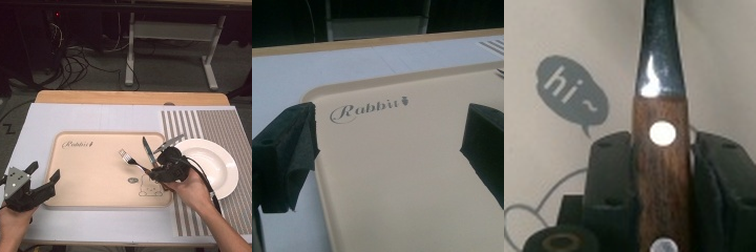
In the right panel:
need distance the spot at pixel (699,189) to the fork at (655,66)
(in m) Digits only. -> 0.029
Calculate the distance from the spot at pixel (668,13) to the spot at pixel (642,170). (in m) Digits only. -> 0.038
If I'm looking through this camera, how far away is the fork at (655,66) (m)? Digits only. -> 0.104
